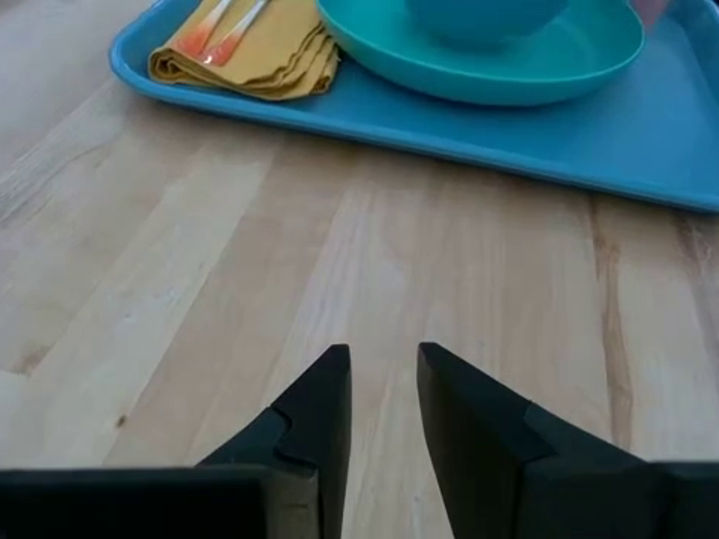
| the tray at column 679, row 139 lateral offset from jaws | right 22.4 cm |
| axial distance tip to the tray | 24.4 cm |
